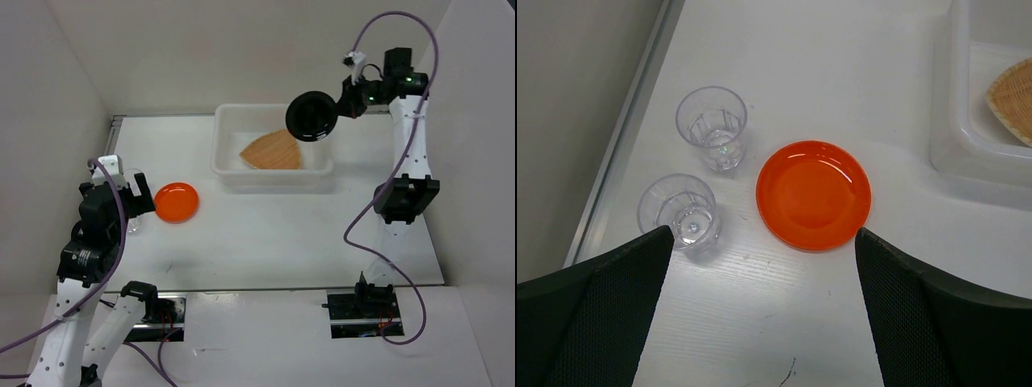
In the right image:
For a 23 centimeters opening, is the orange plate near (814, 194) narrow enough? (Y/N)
Y
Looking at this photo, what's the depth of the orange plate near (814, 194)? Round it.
0.43 meters
